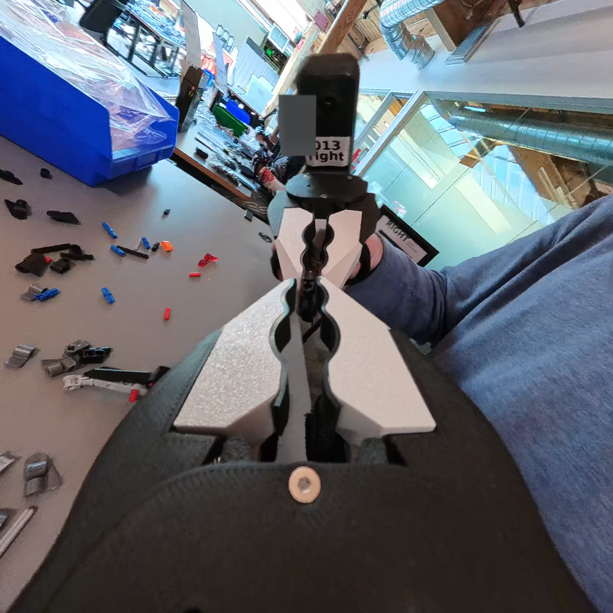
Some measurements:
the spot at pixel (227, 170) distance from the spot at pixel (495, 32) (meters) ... 3.4
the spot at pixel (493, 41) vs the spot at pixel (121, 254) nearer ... spot at pixel (121, 254)
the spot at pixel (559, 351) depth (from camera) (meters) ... 0.2
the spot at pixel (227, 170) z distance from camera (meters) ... 1.5
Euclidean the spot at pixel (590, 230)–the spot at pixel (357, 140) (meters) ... 5.2
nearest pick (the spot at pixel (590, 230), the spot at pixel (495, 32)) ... spot at pixel (590, 230)
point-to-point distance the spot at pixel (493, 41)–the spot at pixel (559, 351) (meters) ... 4.1
